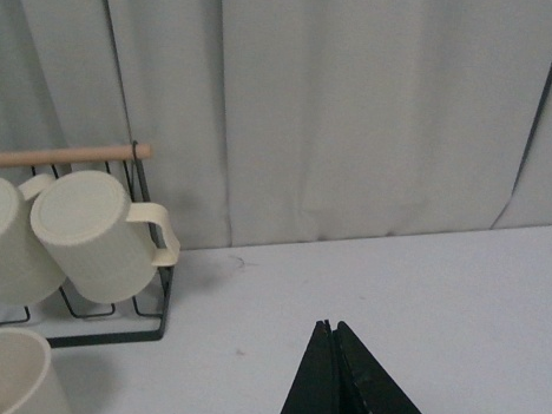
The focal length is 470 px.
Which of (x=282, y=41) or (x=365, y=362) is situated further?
(x=282, y=41)

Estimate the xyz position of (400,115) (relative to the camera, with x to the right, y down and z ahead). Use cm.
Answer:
(13.0, -9.6, 49.3)

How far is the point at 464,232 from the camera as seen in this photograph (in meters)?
0.616

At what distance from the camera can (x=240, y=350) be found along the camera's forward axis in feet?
1.471

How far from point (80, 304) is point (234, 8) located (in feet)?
1.089

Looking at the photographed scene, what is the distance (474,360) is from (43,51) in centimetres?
48.3

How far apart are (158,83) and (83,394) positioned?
29.2 centimetres

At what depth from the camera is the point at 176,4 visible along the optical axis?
413 millimetres

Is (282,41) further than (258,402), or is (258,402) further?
(282,41)

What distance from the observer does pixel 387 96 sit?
481mm

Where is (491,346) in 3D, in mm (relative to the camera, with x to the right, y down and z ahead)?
(207, 134, 446)

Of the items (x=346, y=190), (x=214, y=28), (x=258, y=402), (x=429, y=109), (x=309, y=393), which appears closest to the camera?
(x=309, y=393)

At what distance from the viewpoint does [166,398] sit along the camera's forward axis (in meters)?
0.401

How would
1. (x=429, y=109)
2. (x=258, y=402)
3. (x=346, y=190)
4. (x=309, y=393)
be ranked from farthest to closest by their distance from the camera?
(x=346, y=190) → (x=429, y=109) → (x=258, y=402) → (x=309, y=393)

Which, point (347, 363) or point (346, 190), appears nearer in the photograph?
point (347, 363)

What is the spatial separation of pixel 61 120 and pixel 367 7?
1.014 feet

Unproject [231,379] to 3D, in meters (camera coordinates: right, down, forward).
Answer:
(-0.040, 0.156, 0.418)

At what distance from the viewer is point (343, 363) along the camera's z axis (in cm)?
8.1

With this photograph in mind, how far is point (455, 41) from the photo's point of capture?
1.484ft

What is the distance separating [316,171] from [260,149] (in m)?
0.072

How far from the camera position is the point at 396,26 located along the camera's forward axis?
0.442 meters

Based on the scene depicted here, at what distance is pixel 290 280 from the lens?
0.541 meters

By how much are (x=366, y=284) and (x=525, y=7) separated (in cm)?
31.4
